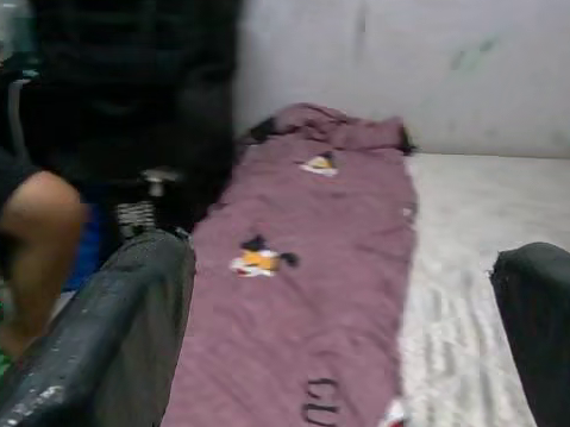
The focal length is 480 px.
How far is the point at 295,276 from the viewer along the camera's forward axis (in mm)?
794

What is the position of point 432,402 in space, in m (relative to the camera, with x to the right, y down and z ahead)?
(0.177, 0.226, 0.562)

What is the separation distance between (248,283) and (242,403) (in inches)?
10.31

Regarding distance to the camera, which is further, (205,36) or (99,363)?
(205,36)

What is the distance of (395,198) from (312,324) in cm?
47.6

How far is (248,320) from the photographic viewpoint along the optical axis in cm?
69.7

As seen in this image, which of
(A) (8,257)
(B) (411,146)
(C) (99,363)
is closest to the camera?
(C) (99,363)

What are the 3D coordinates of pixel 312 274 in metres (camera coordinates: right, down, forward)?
(0.046, 0.101, 0.800)

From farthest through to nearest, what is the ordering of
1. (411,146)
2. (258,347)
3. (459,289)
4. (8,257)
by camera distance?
(411,146) → (8,257) → (459,289) → (258,347)

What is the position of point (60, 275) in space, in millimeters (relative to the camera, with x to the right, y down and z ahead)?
(-449, 125, 986)

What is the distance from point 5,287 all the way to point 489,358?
2.970ft

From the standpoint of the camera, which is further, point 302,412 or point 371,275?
point 371,275

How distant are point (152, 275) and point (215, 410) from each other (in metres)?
0.52

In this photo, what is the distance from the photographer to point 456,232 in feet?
3.16

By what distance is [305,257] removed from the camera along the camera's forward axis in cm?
85.2

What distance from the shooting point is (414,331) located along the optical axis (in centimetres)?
68.7

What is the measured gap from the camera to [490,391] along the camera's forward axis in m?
0.57

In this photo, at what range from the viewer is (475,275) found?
2.676ft

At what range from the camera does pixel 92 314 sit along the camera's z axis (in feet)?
0.21

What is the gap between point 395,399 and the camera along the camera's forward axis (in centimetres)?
51.5

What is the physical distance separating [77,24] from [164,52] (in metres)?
0.20

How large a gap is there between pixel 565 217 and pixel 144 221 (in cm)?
104.9
